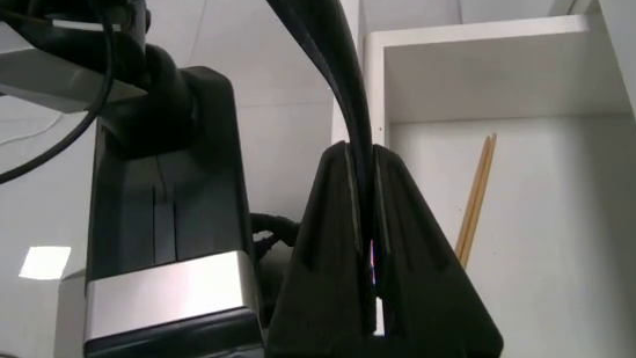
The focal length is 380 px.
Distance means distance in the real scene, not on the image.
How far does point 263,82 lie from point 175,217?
0.739m

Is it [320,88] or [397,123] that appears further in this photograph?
[320,88]

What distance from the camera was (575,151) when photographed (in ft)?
1.245

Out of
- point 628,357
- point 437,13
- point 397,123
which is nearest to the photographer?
point 628,357

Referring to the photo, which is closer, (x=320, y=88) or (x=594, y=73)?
(x=594, y=73)

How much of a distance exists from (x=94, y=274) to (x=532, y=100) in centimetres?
44.6

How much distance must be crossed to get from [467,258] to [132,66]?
0.344 meters

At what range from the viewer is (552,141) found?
388 mm

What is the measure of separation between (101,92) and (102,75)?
0.038ft

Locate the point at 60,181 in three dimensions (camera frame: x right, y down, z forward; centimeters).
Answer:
(-66.3, 0.5, 99.1)

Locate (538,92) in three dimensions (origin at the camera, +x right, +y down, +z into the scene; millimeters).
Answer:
(218, -86, 360)

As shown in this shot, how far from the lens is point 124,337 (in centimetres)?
31.5

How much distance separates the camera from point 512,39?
0.304 meters

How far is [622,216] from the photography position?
0.347 meters

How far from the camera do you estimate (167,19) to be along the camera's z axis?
49.37 inches

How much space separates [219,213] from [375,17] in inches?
30.20

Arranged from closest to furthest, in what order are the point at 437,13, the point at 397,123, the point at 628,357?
the point at 628,357 < the point at 397,123 < the point at 437,13

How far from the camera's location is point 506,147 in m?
0.398

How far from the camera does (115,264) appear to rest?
33.6 cm

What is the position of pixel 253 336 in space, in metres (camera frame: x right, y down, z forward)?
(-0.056, 0.136, 0.331)

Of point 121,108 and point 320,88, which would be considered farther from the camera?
point 320,88

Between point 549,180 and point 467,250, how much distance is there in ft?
0.371

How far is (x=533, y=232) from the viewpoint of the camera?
364 mm
